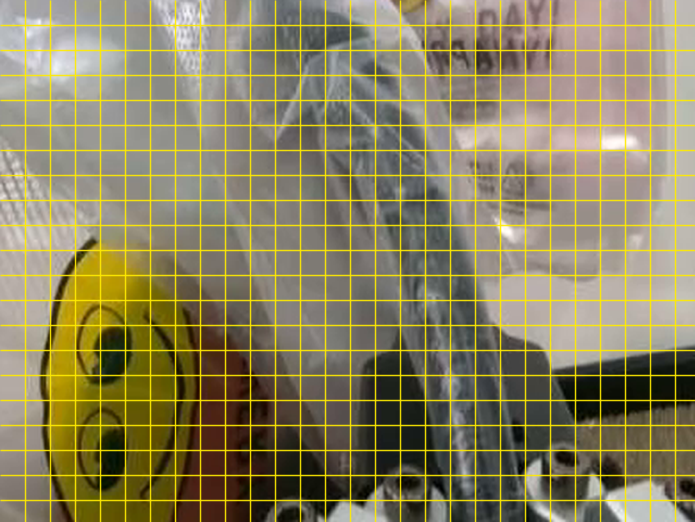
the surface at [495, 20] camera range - 0.34 metres.
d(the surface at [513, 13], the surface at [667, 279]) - 0.24 metres.
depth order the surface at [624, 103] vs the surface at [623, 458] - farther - The surface at [623, 458].
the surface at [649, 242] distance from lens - 0.45 metres.
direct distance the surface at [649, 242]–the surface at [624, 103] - 0.17 metres.
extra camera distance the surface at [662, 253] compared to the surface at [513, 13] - 0.12 metres.
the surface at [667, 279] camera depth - 0.46 metres.
